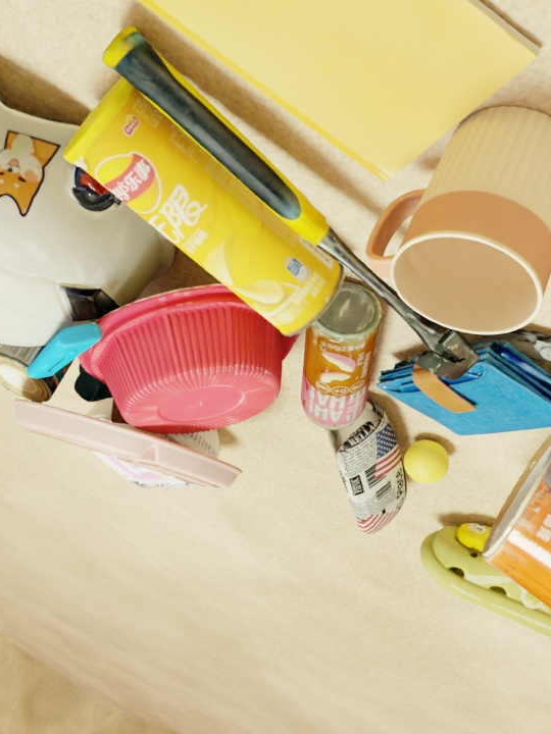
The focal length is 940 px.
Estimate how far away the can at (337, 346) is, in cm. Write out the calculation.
Endpoints: (353, 282), (325, 428)
Real span ~ 12.3 cm
Span in the image = sqrt((353 - 325)**2 + (428 - 282)**2) = 149 px
Distance = focal length * real span / span in the image = 940 * 12.3 / 149 = 77.6 cm
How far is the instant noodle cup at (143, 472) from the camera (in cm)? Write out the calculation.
Endpoints: (87, 413), (219, 451)
Real span ~ 15.6 cm
Span in the image = sqrt((219 - 87)**2 + (451 - 413)**2) = 137 px
Distance = focal length * real span / span in the image = 940 * 15.6 / 137 = 107.0 cm
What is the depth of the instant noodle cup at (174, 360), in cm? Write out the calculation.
Endpoints: (77, 358), (284, 358)
Real span ~ 17.4 cm
Span in the image = 284 - 77 = 207 px
Distance = focal length * real span / span in the image = 940 * 17.4 / 207 = 79.0 cm
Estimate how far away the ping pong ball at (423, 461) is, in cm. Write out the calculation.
Endpoints: (402, 461), (449, 461)
Real span ~ 4.3 cm
Span in the image = 449 - 402 = 47 px
Distance = focal length * real span / span in the image = 940 * 4.3 / 47 = 86.0 cm
